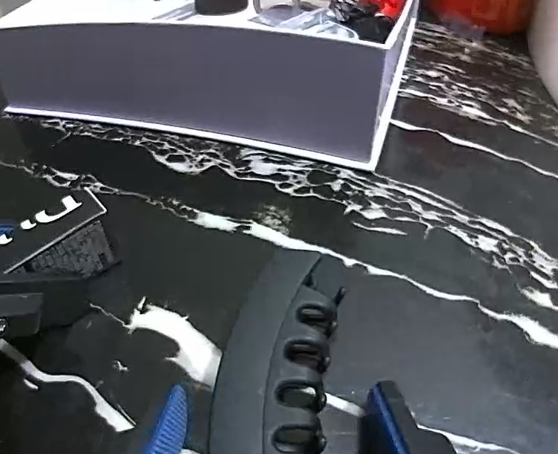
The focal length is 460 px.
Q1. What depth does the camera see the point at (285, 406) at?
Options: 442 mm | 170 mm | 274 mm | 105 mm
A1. 105 mm

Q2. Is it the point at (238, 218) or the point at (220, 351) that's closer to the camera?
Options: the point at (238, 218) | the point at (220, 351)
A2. the point at (220, 351)

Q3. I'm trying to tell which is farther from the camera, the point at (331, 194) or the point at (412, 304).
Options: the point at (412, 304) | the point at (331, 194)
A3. the point at (331, 194)

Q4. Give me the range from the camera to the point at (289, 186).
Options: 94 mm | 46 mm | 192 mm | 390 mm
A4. 192 mm

